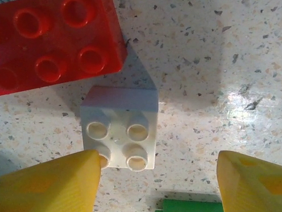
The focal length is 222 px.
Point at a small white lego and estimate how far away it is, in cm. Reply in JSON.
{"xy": [120, 135], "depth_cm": 9.5}
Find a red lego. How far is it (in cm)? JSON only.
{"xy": [41, 38], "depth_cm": 7.6}
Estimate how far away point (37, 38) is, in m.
0.076
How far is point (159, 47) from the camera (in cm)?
9.7
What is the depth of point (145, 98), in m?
0.098
